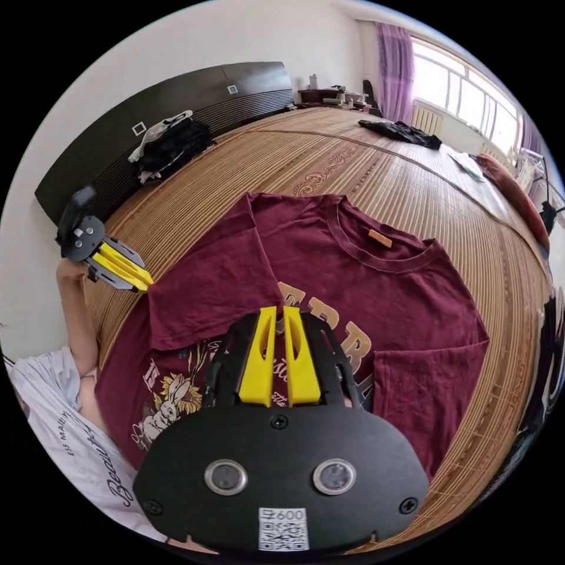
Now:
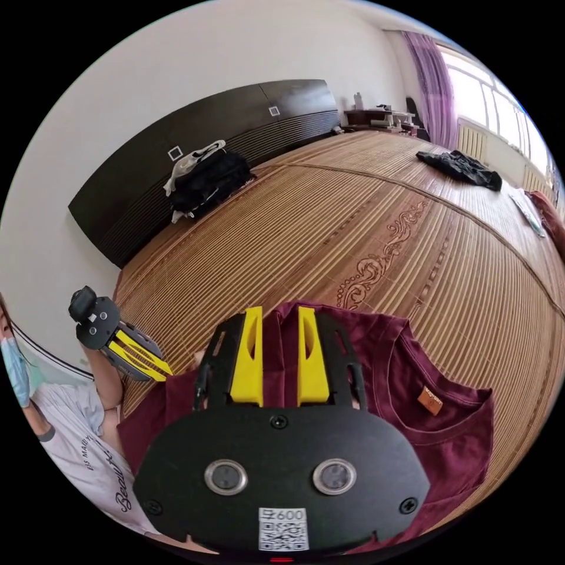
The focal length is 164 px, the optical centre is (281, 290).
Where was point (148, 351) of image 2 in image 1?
[132, 262]
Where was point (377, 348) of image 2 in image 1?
[326, 210]
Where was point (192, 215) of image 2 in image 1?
[159, 175]
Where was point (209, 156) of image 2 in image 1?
[178, 124]
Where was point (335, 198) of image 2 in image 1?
[286, 147]
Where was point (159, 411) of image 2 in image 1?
[139, 326]
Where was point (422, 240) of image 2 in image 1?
[353, 164]
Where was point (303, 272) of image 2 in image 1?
[265, 185]
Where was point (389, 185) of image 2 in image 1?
[330, 139]
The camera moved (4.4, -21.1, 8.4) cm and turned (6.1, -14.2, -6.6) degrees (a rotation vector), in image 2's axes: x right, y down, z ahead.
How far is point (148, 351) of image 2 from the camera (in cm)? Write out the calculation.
Match in image 1: (132, 262)
Lens distortion: too large to triangulate
Depth by eye ≈ 29.2 cm
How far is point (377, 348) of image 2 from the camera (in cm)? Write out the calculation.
Match in image 1: (326, 210)
Lens distortion: too large to triangulate
Depth by eye ≈ 21.9 cm
